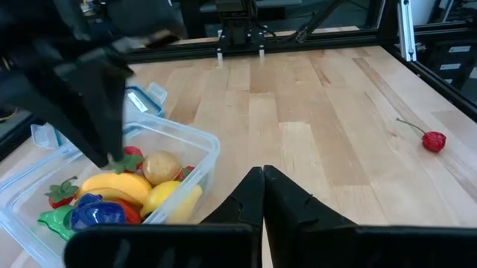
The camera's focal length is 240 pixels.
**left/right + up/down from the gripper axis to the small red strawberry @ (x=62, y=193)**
0.197 m left, then 0.085 m down

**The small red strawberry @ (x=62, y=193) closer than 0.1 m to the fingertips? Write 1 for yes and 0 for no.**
0

